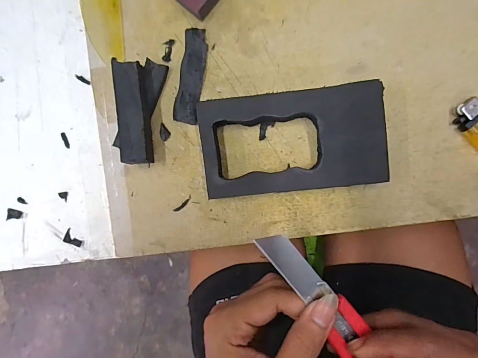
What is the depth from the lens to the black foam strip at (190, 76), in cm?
28.8
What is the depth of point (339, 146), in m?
0.255
